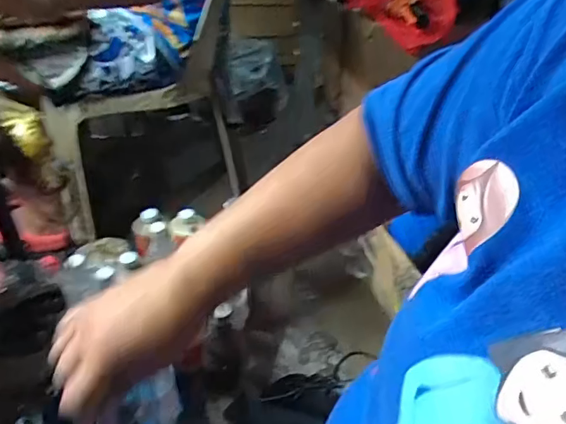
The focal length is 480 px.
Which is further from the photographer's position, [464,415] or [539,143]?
[539,143]

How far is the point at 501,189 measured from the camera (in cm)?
20.3

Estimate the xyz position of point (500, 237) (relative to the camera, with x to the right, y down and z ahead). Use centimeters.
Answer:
(9.0, 1.1, 19.6)

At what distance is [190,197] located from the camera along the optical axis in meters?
1.414

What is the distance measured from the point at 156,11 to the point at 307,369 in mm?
729

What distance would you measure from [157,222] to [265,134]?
0.831 meters

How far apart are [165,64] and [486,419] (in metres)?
0.864

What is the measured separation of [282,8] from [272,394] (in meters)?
1.503

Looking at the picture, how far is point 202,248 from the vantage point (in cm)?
37.0

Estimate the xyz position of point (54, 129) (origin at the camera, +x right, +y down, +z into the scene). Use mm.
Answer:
(-445, -160, 944)

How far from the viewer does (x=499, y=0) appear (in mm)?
1074

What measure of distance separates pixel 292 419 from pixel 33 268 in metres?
0.474

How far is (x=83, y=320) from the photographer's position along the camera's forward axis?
1.196ft

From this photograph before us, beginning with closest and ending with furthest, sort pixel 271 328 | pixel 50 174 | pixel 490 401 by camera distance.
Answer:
pixel 490 401 < pixel 50 174 < pixel 271 328

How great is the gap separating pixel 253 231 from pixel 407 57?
2.505 ft

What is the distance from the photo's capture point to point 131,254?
90.8 centimetres

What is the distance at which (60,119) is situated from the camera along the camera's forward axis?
3.047ft

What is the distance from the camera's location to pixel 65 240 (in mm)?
1117

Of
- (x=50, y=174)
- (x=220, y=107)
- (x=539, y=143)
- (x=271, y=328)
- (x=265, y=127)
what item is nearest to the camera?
(x=539, y=143)

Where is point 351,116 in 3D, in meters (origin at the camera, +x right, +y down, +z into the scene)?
(0.052, -0.073, 0.365)

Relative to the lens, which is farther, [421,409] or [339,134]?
[339,134]

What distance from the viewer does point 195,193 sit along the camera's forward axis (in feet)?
4.617

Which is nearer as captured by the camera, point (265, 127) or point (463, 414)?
point (463, 414)
